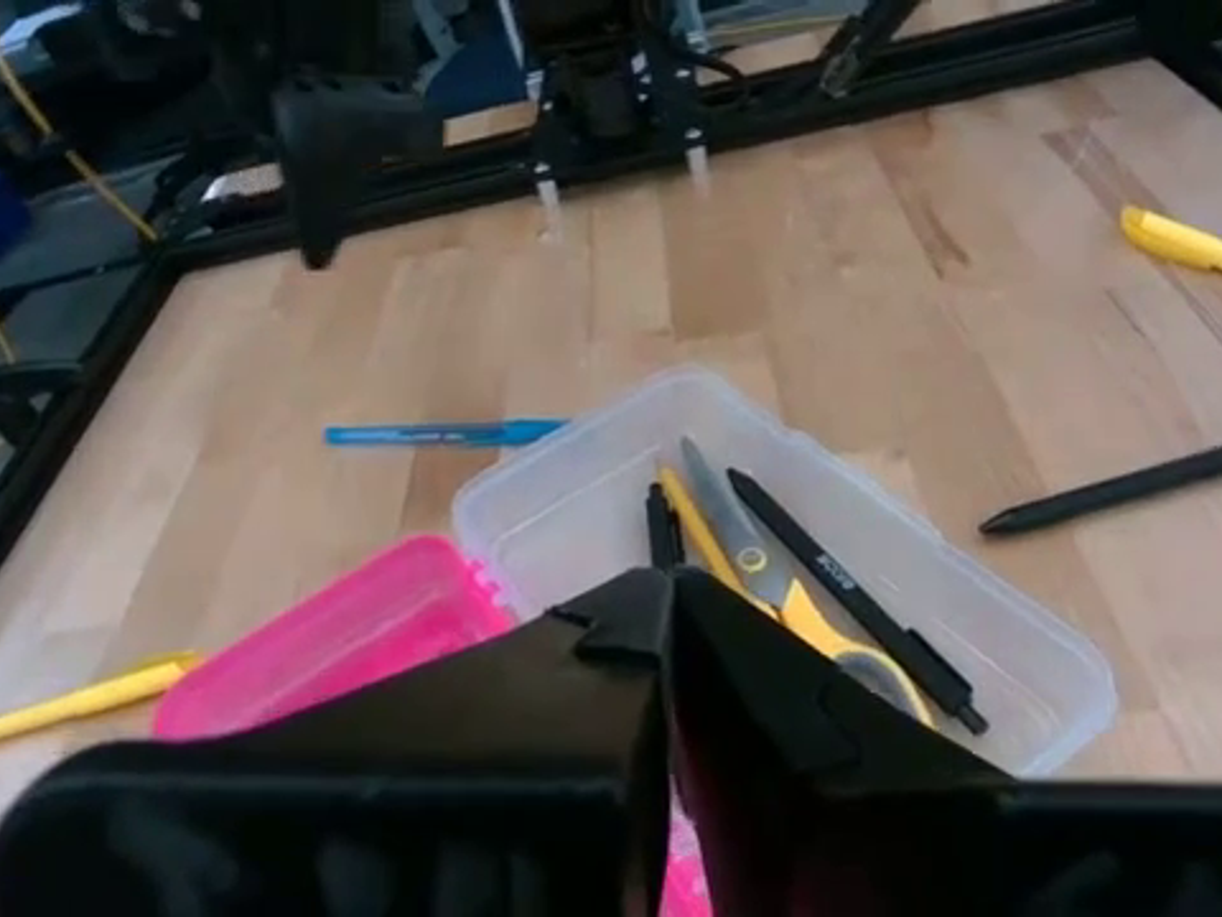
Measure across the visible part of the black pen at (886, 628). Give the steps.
Real size ≈ 14.0 cm
Opposite edges: (728, 470), (986, 728)
Apparent size = √((986 − 728)² + (728 − 470)²) = 365 px
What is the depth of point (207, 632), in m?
0.381
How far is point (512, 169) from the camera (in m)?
0.606
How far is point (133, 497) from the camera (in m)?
0.467
